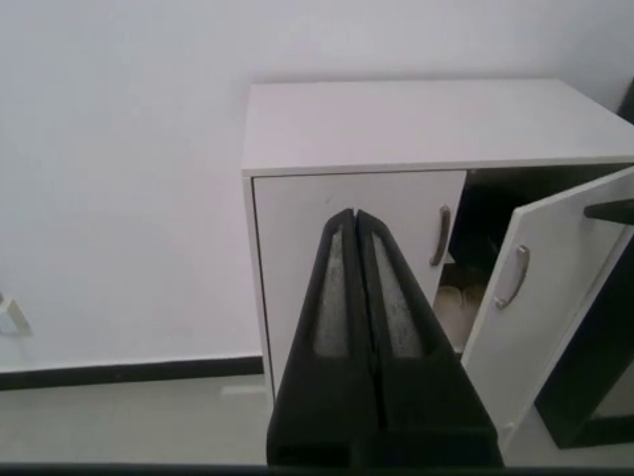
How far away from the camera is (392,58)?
0.65 metres

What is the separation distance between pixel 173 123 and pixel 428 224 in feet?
1.38

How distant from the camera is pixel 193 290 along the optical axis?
0.90 meters

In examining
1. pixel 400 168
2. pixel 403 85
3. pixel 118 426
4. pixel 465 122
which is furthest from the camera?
pixel 118 426

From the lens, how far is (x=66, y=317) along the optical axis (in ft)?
2.99

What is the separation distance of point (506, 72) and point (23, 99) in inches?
28.51

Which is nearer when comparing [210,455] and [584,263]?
[584,263]

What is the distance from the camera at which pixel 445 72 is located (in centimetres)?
66.7

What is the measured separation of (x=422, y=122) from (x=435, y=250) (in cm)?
15.8

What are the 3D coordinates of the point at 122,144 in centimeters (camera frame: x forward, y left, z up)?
(69.0, 30.7, 14.7)

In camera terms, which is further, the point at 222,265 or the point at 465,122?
the point at 222,265

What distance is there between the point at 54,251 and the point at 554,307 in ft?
2.76

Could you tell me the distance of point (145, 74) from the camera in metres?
0.63

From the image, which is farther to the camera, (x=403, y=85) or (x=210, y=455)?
(x=210, y=455)

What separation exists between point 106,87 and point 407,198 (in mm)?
468

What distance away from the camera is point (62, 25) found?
584mm

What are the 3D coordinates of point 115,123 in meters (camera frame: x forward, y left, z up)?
(0.669, 0.307, 0.175)

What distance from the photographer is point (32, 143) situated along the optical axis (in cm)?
67.6

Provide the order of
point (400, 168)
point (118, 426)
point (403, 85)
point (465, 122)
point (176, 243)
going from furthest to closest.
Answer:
point (118, 426), point (176, 243), point (403, 85), point (465, 122), point (400, 168)

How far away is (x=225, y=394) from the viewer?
103.1 cm

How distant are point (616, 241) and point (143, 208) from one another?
723 mm

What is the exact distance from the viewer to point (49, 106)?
2.112 feet

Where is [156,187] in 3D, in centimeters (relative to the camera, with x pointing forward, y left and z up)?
(74.1, 27.1, 8.6)
